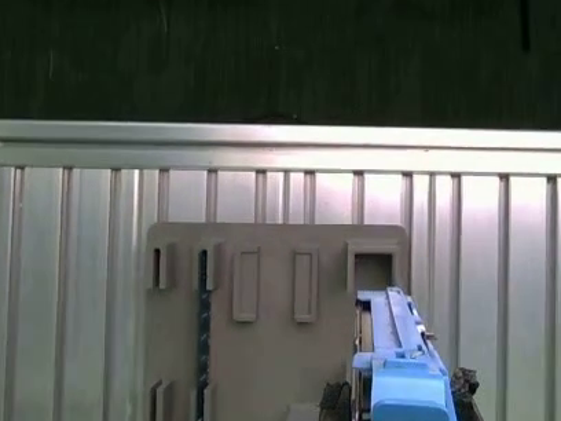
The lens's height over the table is 439mm.
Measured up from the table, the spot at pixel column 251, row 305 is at 17mm.
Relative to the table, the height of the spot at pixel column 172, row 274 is 17mm.
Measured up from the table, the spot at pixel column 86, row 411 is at 0mm.
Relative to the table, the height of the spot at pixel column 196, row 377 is 26mm.
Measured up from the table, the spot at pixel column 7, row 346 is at 0mm.
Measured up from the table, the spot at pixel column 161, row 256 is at 29mm.
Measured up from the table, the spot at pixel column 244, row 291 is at 16mm.
